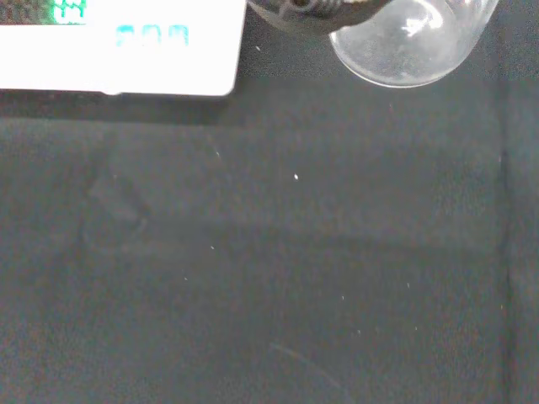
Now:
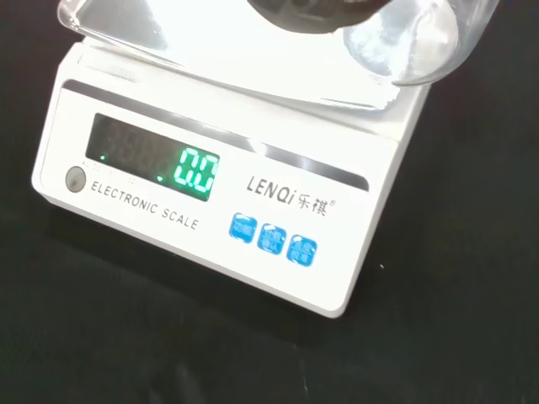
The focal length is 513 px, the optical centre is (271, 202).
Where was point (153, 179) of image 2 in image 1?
[39, 26]
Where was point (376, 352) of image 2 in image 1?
[267, 110]
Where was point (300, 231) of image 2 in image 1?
[172, 22]
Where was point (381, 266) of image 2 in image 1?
[256, 49]
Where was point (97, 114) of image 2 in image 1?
out of view
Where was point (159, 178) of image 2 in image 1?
[44, 23]
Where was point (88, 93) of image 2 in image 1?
out of view
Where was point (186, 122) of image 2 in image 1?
out of view
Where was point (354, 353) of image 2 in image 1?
[250, 116]
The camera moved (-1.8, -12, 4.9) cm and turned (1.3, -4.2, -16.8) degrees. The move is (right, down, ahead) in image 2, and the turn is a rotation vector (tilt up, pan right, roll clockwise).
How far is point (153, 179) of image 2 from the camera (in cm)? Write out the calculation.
Same point in image 1: (39, 26)
Lens distortion: small
With the camera's turn undone = (39, 26) rotated by (-1.3, 4.2, 16.8) degrees = (140, -9)
Disparity in y = -9 - 179 = -188 px
Pixels from centre = -9 - 202 = -211 px
Depth = (focal length * move down - pixels from centre * move ahead) / disparity = (513 * (-12) - (-211) * 4.9) / (-188) = (-6156 - (-1033.9)) / (-188) = -5122.1 / (-188) = 27.2 cm
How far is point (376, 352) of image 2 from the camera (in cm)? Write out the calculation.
Same point in image 1: (267, 110)
Lens distortion: small
With the camera's turn undone = (267, 110) rotated by (-1.3, 4.2, 16.8) degrees = (329, 130)
Disparity in y = 130 - 352 = -222 px
Pixels from centre = 130 - 202 = -72 px
Depth = (focal length * move down - pixels from centre * move ahead) / disparity = (513 * (-12) - (-72) * 4.9) / (-222) = (-6156 - (-352.8)) / (-222) = -5803.2 / (-222) = 26.1 cm
